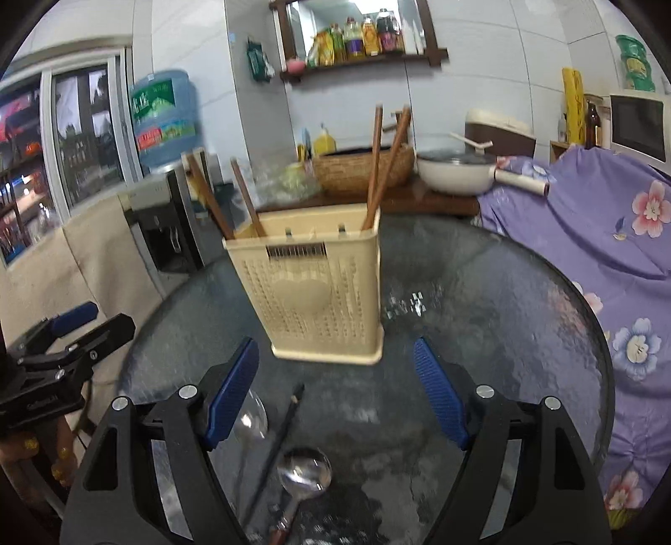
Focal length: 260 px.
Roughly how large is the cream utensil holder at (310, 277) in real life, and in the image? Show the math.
Physical span: about 17.4 cm
Opposite edges: (301, 209), (305, 360)
Span in pixels = sqrt((305 - 301)^2 + (360 - 209)^2) = 151 px
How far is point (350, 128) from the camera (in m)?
1.09
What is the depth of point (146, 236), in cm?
89.1
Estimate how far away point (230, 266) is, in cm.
55.8
